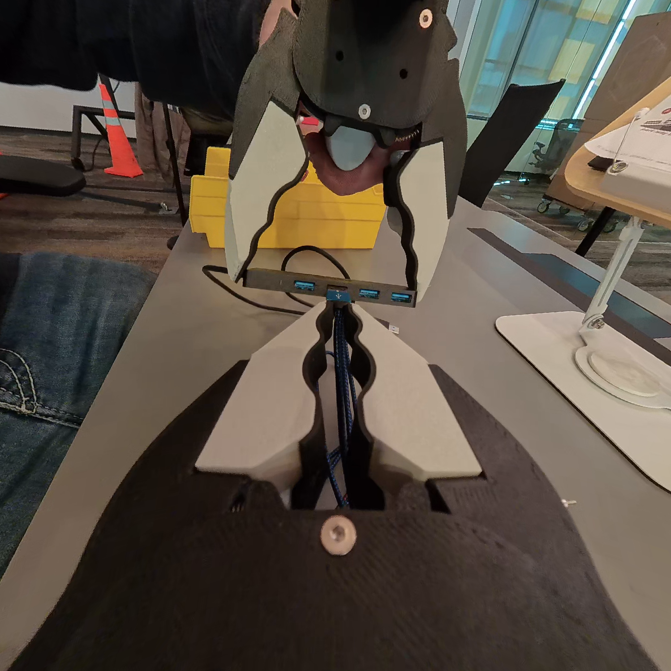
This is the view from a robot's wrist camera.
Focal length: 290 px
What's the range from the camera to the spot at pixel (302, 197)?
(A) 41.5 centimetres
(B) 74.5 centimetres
A
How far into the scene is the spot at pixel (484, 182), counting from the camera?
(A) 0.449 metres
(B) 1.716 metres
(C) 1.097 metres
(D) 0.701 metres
C
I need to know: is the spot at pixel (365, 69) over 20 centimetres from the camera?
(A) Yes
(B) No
B
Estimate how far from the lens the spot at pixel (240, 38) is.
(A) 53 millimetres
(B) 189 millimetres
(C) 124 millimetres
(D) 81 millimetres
B
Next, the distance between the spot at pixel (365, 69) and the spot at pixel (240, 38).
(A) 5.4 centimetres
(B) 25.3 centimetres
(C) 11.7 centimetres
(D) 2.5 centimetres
C
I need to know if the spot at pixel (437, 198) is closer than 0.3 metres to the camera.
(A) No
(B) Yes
B
